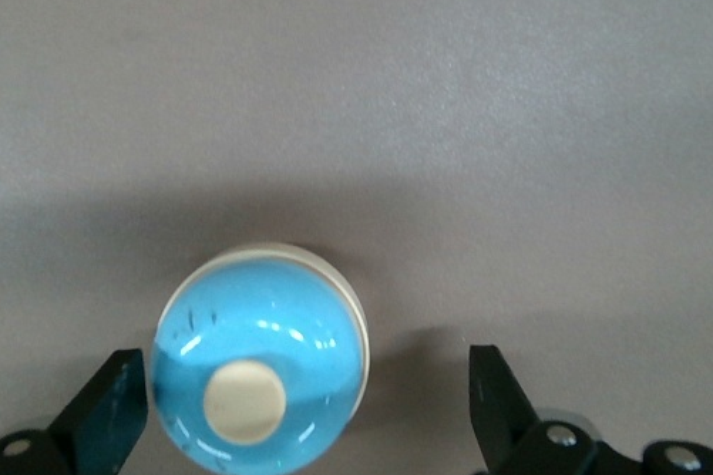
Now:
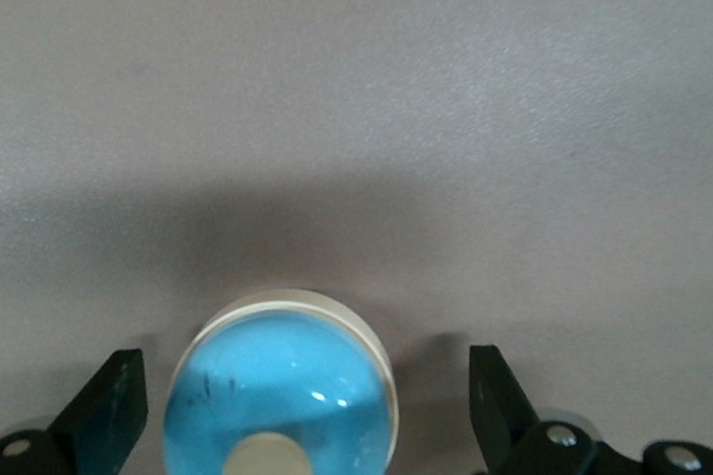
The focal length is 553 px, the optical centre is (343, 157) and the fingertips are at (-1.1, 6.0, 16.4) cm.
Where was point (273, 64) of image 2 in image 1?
[259, 33]
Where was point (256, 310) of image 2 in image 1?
[239, 258]
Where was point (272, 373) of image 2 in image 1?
[252, 311]
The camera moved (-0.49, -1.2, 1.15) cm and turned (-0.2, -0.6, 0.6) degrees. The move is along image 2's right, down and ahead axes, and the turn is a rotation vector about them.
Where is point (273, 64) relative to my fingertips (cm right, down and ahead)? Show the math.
Same point in image 1: (259, 33)
Lens distortion: small
With the camera's turn undone = (259, 33) rotated by (0.2, 0.6, -0.6) degrees = (264, 32)
Shift in y = 32 - 64 = -32 px
Pixels from centre = 32 - 157 = -125 px
Depth = (focal length * move down - pixels from centre * move ahead) / shift = (553 * (-1.2) - (-125) * 1.15) / (-32) = (-663.6 - (-143.75)) / (-32) = -519.85 / (-32) = 16.2 cm
Right of the camera = (x - centre x) * depth / focal length = (273 - 343) * 16.2 / 553 = -2.1 cm
Down from the camera = (y - centre y) * depth / focal length = (64 - 157) * 16.2 / 553 = -2.7 cm
Offset = (right, down, depth) - fingertips = (-2.1, -2.7, 16.2) - (-1.1, 6.0, 16.4) = (-1.0, -8.7, -0.2) cm
Would the fingertips close on that exact spot? no
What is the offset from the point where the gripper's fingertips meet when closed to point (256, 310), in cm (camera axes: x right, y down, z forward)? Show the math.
Same point in image 1: (239, 258)
Lens distortion: small
With the camera's turn undone = (239, 258) rotated by (0.2, 0.6, -0.6) degrees = (246, 257)
Shift in y = 257 - 310 = -53 px
Pixels from centre = 257 - 157 = 100 px
Depth = (focal length * move down - pixels from centre * move ahead) / shift = (553 * (-1.2) - 100 * 1.15) / (-53) = (-663.6 - 115) / (-53) = -778.6 / (-53) = 14.7 cm
Right of the camera = (x - centre x) * depth / focal length = (256 - 343) * 14.7 / 553 = -2.3 cm
Down from the camera = (y - centre y) * depth / focal length = (310 - 157) * 14.7 / 553 = 4.1 cm
Offset = (right, down, depth) - fingertips = (-2.3, 4.1, 14.7) - (-1.1, 6.0, 16.4) = (-1.2, -1.9, -1.7) cm
Would the fingertips close on that exact spot? no
